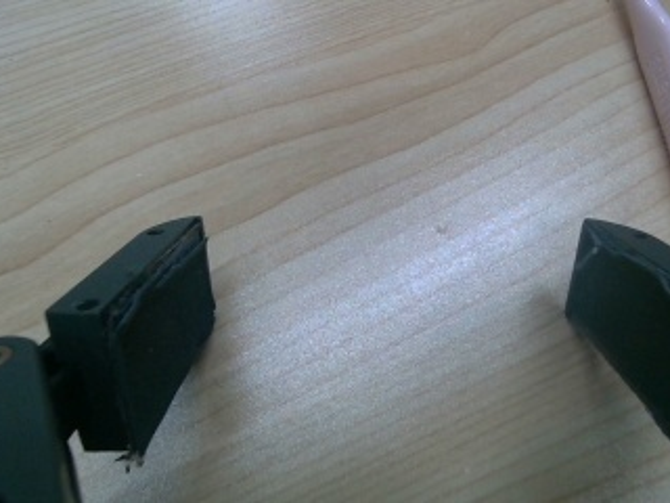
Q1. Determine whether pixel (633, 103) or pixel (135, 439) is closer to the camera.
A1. pixel (135, 439)

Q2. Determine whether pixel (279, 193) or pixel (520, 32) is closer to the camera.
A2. pixel (279, 193)

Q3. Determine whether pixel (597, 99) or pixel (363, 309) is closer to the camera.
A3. pixel (363, 309)

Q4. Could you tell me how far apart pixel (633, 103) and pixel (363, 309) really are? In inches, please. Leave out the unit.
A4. 4

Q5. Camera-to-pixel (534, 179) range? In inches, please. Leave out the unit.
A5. 5

